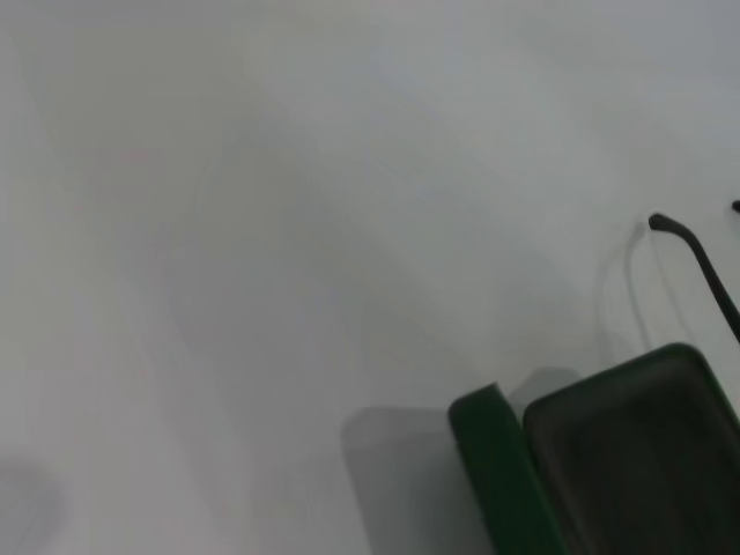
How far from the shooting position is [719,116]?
15.03 inches

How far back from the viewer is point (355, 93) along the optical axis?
31.2 centimetres

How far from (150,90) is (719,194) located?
0.271 m

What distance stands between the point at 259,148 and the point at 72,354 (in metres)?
0.109

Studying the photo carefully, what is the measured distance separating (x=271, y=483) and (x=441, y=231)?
12.4 cm

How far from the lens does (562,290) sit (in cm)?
29.4

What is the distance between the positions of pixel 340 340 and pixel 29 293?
0.341 ft

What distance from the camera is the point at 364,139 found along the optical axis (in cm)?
30.1

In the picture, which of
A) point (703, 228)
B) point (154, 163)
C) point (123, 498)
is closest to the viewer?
point (123, 498)

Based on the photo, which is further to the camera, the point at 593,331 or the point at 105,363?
the point at 593,331

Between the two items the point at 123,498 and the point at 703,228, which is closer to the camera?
the point at 123,498

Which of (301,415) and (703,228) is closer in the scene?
(301,415)

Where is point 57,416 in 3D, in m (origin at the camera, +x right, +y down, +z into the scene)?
(-0.092, 0.041, 0.215)

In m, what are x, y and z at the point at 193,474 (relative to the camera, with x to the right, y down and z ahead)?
(-0.052, 0.060, 0.218)

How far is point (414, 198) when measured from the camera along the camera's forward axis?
11.58 inches

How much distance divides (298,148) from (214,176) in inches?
1.50

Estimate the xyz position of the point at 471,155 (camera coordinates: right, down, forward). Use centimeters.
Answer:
(4.9, -5.6, 31.5)

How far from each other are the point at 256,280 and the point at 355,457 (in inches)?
2.84

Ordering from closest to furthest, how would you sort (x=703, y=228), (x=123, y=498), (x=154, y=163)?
(x=123, y=498) < (x=154, y=163) < (x=703, y=228)

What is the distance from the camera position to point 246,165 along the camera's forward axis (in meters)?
0.277

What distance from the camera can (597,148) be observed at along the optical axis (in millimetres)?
341

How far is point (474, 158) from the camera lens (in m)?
0.314

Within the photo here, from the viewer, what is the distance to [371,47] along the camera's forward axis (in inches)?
12.92
